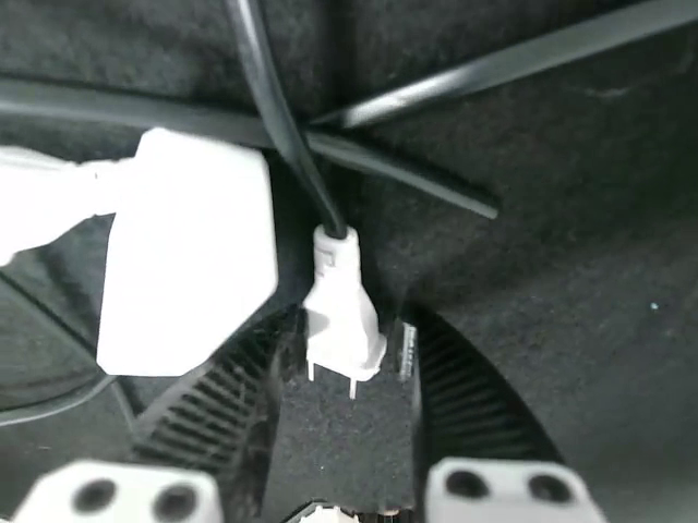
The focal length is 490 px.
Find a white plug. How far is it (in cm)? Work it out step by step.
Location: (341, 300)
Edge pixels: (308, 314), (376, 310)
Span in the image = sqrt((376 - 308)**2 + (314 - 310)**2) = 68 px
True span ~ 1.6 cm
Depth = focal length * true span / span in the image = 490 * 1.6 / 68 = 11.5 cm
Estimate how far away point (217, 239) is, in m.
0.08
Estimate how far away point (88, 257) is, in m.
0.12
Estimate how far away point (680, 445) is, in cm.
17.0
